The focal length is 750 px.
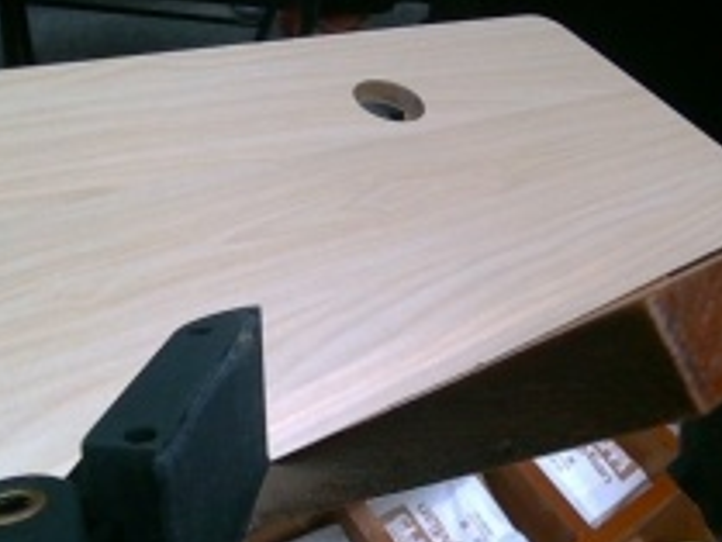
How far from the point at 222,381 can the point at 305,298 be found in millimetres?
286

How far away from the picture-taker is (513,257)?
1.403 ft

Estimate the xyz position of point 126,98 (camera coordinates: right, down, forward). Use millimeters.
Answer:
(-134, -98, 450)

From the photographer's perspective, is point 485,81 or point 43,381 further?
point 485,81

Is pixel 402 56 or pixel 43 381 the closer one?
pixel 43 381

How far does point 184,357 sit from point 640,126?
0.56m

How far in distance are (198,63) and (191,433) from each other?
457 mm

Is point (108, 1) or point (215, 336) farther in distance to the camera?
point (108, 1)

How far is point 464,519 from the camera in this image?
0.836 feet

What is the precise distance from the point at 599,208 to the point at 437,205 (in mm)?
117

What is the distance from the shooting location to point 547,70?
2.002 feet

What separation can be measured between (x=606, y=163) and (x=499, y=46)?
6.12 inches

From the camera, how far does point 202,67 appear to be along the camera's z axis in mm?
493

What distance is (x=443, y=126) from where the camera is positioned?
51.3 centimetres

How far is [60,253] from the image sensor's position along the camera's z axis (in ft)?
1.16

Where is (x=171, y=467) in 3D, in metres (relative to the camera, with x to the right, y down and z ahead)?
(-0.017, 0.018, 0.068)

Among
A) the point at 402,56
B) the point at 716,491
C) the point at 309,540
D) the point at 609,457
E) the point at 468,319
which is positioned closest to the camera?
the point at 716,491

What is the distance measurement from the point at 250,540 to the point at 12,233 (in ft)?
0.68

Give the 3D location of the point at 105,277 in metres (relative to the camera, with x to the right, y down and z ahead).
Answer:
(-0.115, 0.004, 0.348)

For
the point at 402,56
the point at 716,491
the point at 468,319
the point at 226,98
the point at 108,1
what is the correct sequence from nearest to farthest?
the point at 716,491
the point at 468,319
the point at 226,98
the point at 402,56
the point at 108,1

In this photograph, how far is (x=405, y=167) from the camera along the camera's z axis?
467mm

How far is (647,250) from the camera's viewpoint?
462 mm

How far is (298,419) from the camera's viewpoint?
0.31 m
